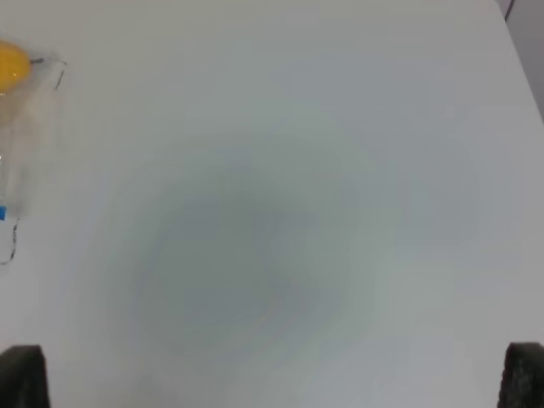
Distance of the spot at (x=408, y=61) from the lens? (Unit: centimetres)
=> Approximately 63.3 cm.
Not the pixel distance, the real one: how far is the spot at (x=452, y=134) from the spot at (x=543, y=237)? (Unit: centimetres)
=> It's about 12.2 cm.
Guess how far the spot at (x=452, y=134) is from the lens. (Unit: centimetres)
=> Close to 56.5 cm.
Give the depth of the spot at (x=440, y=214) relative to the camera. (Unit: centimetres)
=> Estimated at 50.2 cm.
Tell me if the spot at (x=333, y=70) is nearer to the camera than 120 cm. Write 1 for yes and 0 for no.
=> 1
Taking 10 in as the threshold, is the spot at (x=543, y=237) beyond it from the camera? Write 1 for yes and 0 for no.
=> 1
